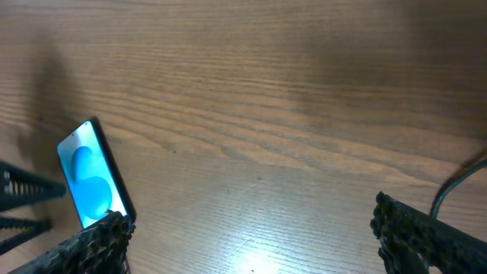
How distant is the phone from the gripper fingertips in millimetres?
299 millimeters
